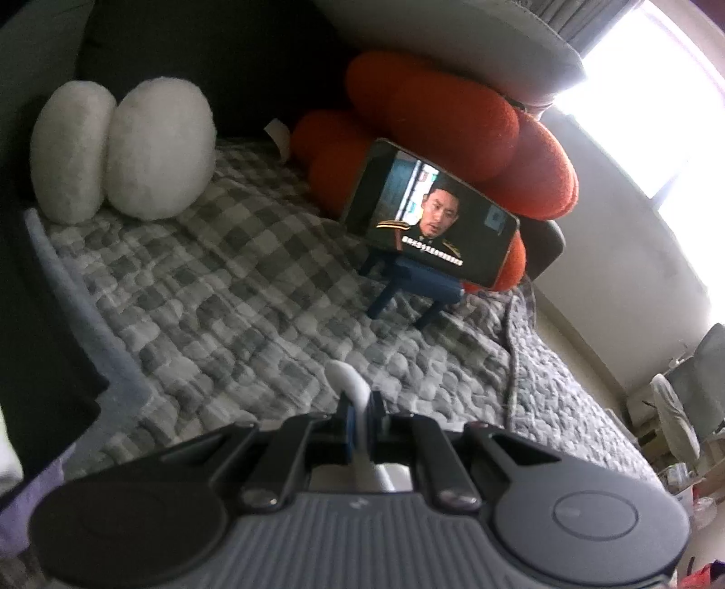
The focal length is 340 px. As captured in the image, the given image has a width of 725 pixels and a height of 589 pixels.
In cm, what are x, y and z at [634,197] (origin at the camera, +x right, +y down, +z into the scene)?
(172.2, -74.7, 148.9)

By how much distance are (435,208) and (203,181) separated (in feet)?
0.617

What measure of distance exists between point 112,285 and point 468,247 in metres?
0.281

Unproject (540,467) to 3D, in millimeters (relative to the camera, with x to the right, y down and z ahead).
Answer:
(44, 37, 68)

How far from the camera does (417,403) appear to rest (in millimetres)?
251

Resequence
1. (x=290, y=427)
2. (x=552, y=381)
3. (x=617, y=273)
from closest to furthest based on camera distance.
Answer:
(x=290, y=427)
(x=552, y=381)
(x=617, y=273)

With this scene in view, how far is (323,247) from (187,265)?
117mm

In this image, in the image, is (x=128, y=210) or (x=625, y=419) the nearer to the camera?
(x=128, y=210)

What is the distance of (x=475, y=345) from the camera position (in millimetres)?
323

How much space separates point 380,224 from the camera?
248mm

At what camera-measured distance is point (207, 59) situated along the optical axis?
0.260m

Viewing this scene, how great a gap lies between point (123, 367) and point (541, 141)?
41.7cm

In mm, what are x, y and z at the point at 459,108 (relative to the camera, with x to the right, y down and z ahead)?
(100, -208, 280)

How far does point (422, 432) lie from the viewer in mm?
91

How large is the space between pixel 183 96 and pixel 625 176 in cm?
231.2

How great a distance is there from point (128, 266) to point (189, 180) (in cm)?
7.7

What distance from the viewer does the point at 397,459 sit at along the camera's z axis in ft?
0.324

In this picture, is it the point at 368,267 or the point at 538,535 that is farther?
the point at 368,267

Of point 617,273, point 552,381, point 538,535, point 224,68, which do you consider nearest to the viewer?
point 538,535

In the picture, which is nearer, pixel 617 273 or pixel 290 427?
pixel 290 427

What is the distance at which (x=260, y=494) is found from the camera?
62 millimetres

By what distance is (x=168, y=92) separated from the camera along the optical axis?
16.5 centimetres

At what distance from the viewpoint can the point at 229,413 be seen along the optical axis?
171 millimetres
